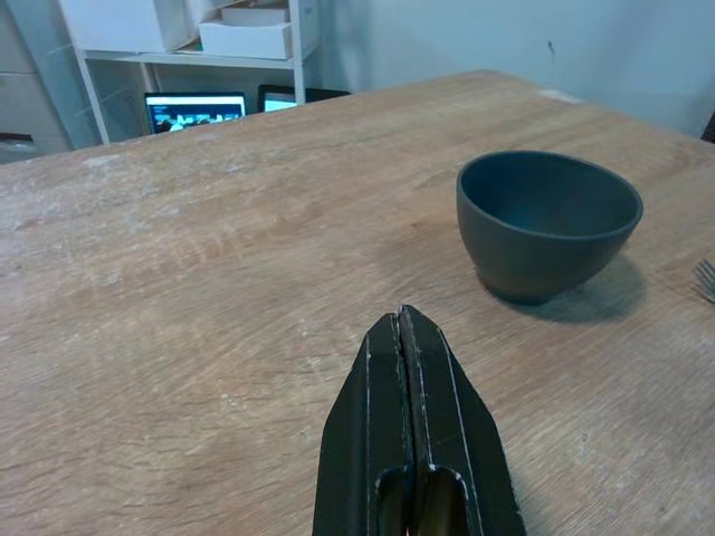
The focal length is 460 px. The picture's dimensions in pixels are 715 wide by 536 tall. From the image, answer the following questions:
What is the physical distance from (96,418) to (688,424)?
0.872 ft

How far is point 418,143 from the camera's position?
44.3 cm

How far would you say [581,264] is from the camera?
217 mm

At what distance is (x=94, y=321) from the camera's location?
25.4 cm

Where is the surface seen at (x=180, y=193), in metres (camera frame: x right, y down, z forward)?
(-0.146, -0.056, 0.366)

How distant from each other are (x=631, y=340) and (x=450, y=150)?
0.25m

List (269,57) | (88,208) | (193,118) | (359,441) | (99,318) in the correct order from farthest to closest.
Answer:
(193,118)
(269,57)
(88,208)
(99,318)
(359,441)

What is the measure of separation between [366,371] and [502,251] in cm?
16.7

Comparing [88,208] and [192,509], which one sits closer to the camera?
[192,509]

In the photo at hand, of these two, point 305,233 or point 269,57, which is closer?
point 305,233

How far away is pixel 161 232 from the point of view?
0.32 m

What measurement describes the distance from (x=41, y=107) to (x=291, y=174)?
958mm

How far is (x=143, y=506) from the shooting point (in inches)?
6.86

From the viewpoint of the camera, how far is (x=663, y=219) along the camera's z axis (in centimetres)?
33.1

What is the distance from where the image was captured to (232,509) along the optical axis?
173 mm

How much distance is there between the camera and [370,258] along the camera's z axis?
0.30 m

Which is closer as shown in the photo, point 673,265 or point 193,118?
point 673,265

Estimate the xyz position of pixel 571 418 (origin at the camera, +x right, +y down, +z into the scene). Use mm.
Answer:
(94, 70, 203)

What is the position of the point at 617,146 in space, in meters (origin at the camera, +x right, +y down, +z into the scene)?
(0.247, -0.112, 0.437)

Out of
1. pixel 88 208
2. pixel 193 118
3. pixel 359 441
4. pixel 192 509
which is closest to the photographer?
pixel 359 441

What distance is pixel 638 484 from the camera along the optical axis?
0.587ft

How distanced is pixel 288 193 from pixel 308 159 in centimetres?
6.4

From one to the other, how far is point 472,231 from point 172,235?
209mm
